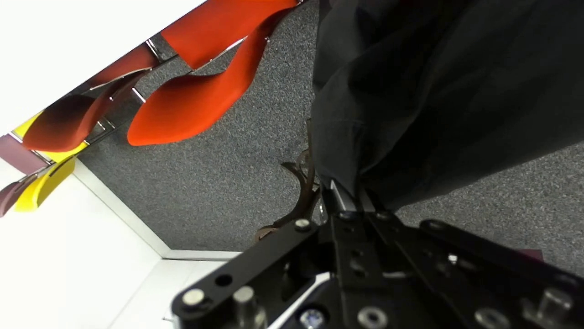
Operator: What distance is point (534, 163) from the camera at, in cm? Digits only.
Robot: 123.1
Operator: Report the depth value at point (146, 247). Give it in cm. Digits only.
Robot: 307.8
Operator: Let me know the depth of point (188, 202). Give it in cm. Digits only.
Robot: 248.0
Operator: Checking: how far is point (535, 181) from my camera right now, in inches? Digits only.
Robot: 50.4
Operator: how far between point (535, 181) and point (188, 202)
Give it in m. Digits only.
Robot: 2.176
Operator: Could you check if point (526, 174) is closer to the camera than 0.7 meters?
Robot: no
